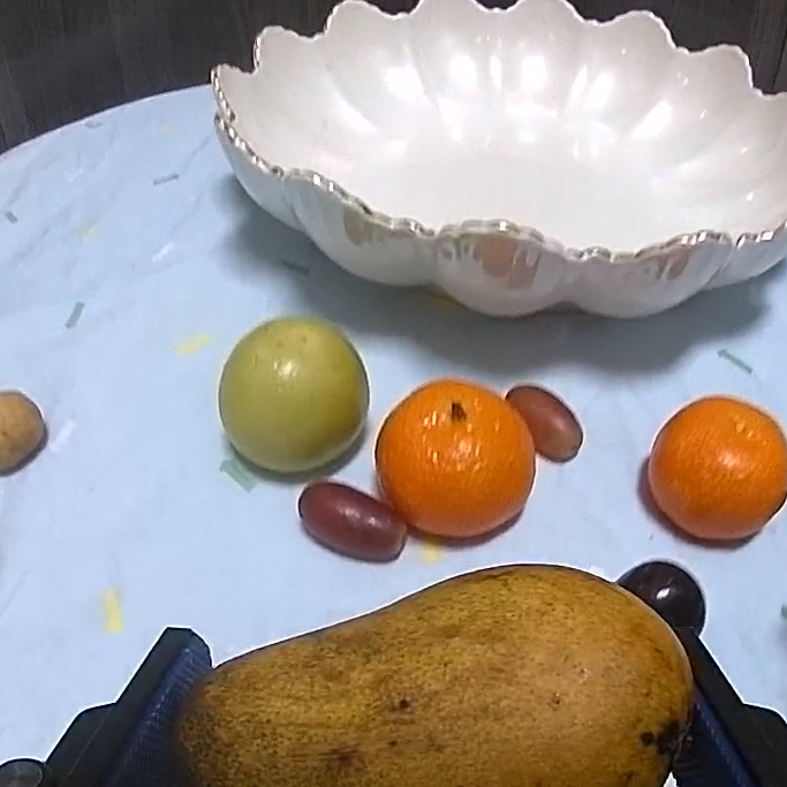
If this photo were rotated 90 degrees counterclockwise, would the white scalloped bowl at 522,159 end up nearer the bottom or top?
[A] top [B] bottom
A
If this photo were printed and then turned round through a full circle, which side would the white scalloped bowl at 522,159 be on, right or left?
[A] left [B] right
B
